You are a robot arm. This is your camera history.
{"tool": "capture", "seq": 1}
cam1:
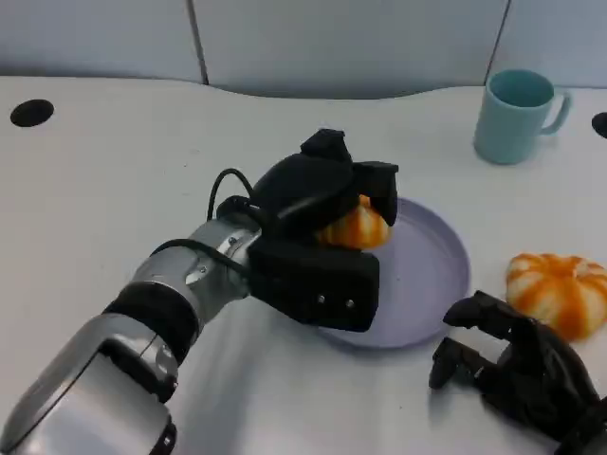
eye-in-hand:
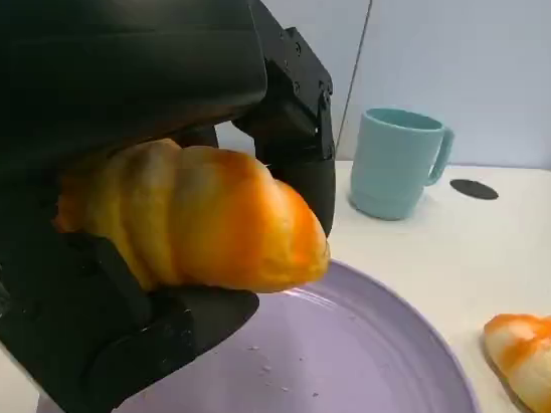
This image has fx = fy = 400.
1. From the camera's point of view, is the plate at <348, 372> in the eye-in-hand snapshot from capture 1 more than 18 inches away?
nope
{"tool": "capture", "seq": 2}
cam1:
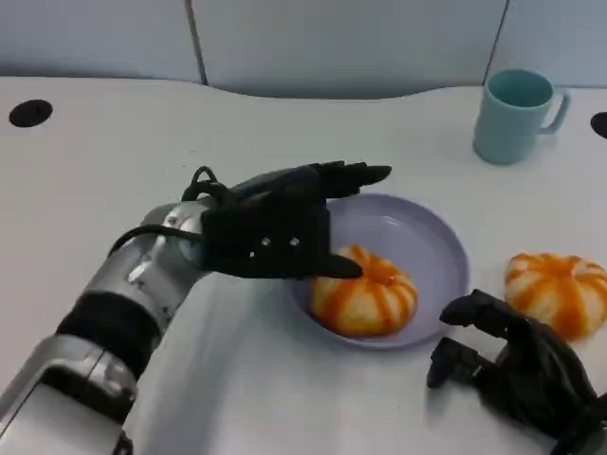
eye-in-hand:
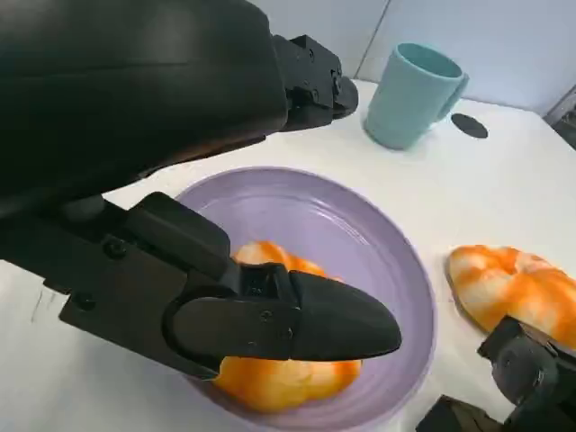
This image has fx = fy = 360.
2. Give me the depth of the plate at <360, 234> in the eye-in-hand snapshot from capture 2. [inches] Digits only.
11.9
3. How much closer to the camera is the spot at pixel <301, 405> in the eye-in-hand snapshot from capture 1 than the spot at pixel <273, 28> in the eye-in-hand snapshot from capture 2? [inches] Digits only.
8.8
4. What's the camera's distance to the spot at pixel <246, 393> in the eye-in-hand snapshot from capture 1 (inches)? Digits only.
8.1
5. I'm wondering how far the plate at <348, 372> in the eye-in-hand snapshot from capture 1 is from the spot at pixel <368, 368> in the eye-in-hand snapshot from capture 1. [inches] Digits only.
0.5
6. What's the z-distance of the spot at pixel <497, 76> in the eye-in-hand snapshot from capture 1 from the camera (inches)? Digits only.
19.2
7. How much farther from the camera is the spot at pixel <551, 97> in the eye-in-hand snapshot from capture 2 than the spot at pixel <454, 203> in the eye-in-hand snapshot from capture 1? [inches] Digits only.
4.9
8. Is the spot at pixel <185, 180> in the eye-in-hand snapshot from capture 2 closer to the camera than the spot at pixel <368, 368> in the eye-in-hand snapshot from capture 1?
nope
